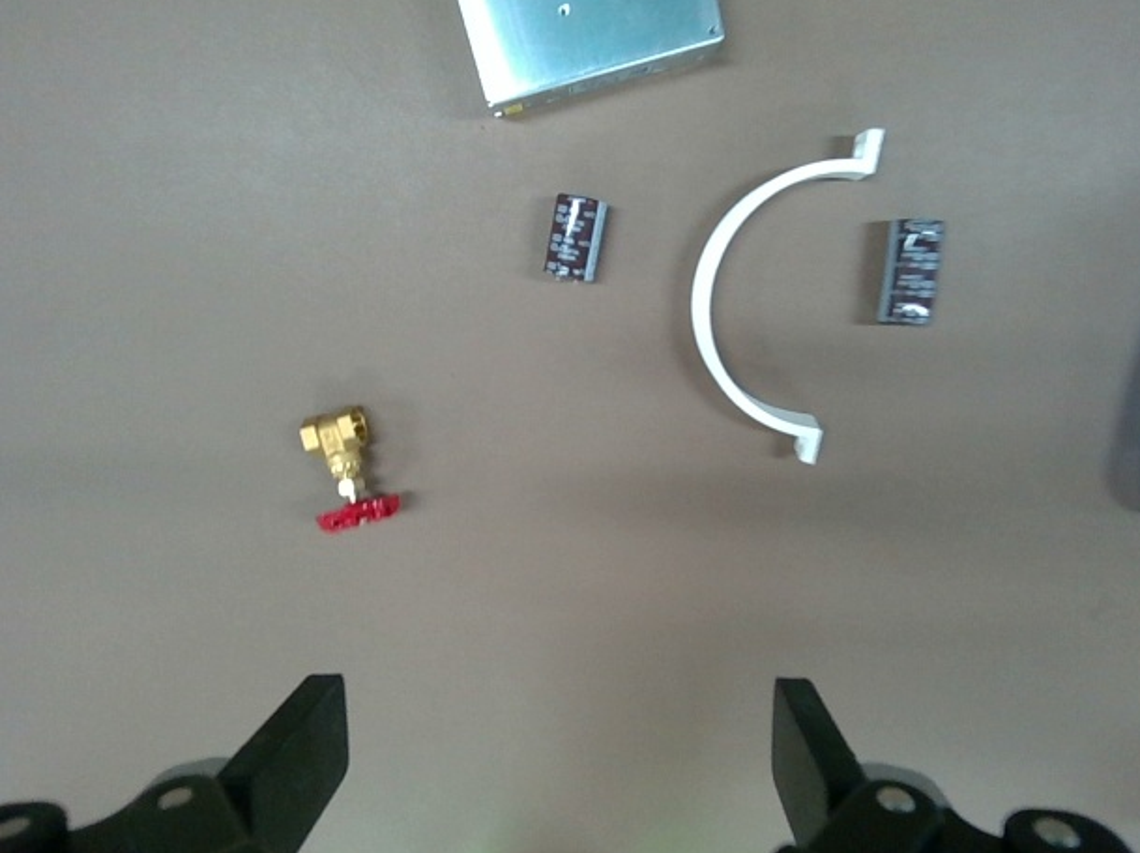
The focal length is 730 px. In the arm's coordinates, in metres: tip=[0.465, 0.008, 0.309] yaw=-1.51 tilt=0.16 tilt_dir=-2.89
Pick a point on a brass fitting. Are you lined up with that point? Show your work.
Brass fitting: pixel (339, 434)
Spot straight below the gripper: (574, 422)
Error right in the picture: about -0.145 m
Error up in the picture: about 0.000 m
Picture right, in the arm's axes = (cos(yaw), sin(yaw)) = (cos(-1.51), sin(-1.51)) = (0.061, -0.998)
Picture up, in the arm's axes = (-sin(yaw), cos(yaw)) = (0.998, 0.061)
Move = error right * picture right + error up * picture up = -0.145 * (0.061, -0.998) + 0.000 * (0.998, 0.061) = (-0.009, 0.145) m
Target = tip + move = (0.465, 0.008) + (-0.009, 0.145) = (0.456, 0.153) m
Length of the move = sqrt((-0.009)^2 + 0.145^2) = 0.145 m
Lined up (within 0.02 m)? 0.145 >= 0.02, so no
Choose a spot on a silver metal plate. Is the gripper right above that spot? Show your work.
Silver metal plate: pixel (547, 43)
Spot straight below the gripper: (574, 422)
Error right in the picture: about -0.008 m
Error up in the picture: about 0.213 m
Picture right, in the arm's axes = (cos(yaw), sin(yaw)) = (cos(-1.51), sin(-1.51)) = (0.061, -0.998)
Picture up, in the arm's axes = (-sin(yaw), cos(yaw)) = (0.998, 0.061)
Move = error right * picture right + error up * picture up = -0.008 * (0.061, -0.998) + 0.213 * (0.998, 0.061) = (0.212, 0.021) m
Target = tip + move = (0.465, 0.008) + (0.212, 0.021) = (0.677, 0.029) m
Length of the move = sqrt(0.212^2 + 0.021^2) = 0.213 m
Lined up (within 0.02 m)? 0.213 >= 0.02, so no
